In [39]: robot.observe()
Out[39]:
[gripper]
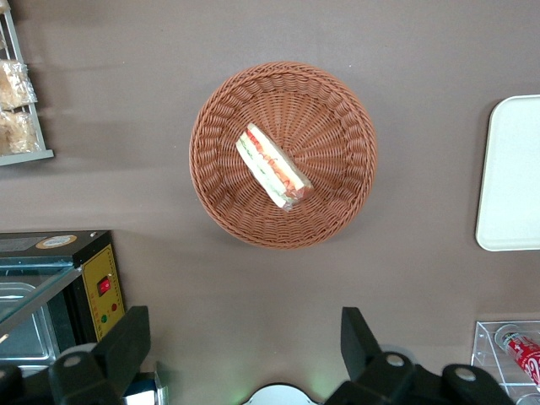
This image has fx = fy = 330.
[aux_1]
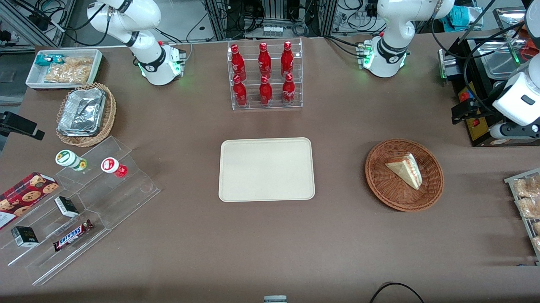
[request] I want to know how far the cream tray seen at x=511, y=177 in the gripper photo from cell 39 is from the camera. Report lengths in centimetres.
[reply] About 55.7 cm
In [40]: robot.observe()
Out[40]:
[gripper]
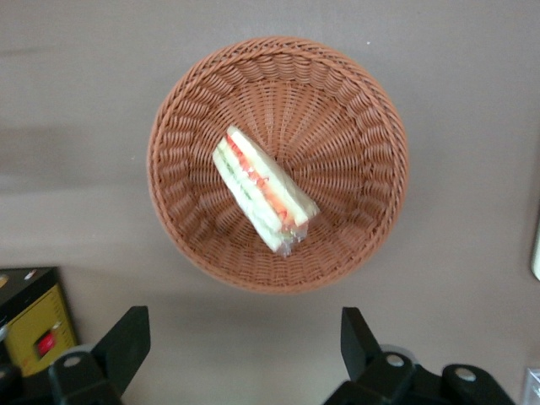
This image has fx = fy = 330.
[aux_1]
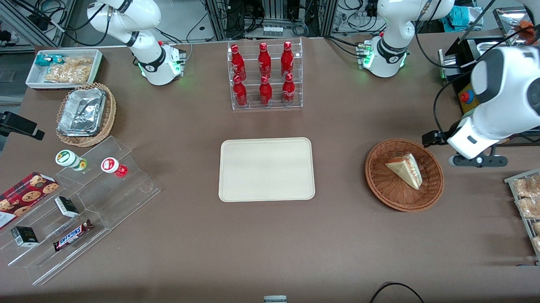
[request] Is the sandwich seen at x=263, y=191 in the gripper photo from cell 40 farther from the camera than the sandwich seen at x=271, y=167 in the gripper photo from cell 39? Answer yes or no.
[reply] No
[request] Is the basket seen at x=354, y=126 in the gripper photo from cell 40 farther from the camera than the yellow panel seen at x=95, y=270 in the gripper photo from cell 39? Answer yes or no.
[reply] No
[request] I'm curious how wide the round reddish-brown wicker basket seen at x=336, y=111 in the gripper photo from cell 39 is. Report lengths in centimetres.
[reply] About 29.0 cm
